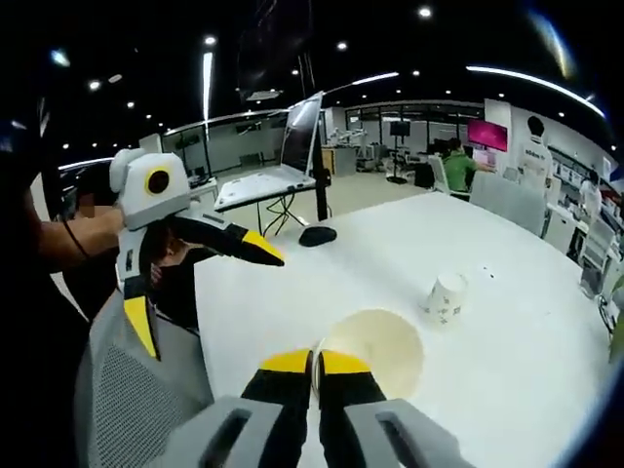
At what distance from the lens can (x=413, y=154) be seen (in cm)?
421.7

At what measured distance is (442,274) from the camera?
0.27m

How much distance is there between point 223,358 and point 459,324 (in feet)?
1.31

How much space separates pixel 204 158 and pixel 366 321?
20.897 feet

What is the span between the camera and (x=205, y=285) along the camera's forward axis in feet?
1.41

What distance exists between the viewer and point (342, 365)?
88mm

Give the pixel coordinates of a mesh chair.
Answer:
[127, 401]

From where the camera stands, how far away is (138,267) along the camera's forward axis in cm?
12.7

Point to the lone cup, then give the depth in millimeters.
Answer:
(447, 297), 246 millimeters

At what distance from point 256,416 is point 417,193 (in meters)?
4.11

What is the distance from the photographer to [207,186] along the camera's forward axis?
161.9 centimetres

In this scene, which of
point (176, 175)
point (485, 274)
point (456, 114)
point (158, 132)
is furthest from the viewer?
point (158, 132)

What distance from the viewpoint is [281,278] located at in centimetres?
43.5

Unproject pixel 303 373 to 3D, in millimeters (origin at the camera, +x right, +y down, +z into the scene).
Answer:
(-4, 53, 77)

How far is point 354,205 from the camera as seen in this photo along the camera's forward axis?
2948 mm

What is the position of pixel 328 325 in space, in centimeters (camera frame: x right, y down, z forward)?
(2.5, 12.0, 31.9)

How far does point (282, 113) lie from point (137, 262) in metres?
6.33

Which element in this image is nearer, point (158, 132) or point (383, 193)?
point (383, 193)

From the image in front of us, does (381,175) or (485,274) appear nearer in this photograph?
(485,274)
